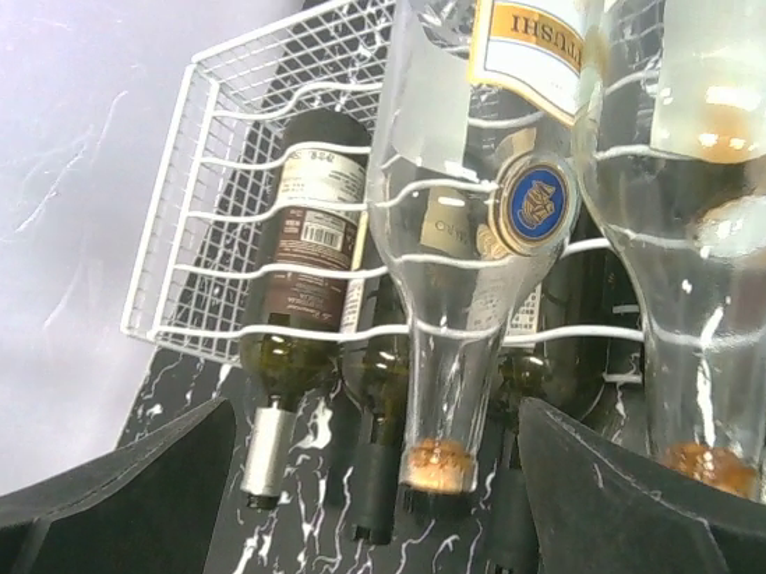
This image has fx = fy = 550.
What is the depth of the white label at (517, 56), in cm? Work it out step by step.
Actual size ≈ 4.2 cm
Edges: (470, 51), (580, 63)
Apparent size = √((580 - 470)² + (63 - 51)²) = 111 px
Depth = focal length · actual size / apparent size = 550 · 4.2 / 111 = 20.8 cm
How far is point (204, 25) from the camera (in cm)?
55.8
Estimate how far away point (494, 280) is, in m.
0.20
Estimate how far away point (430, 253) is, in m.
0.21
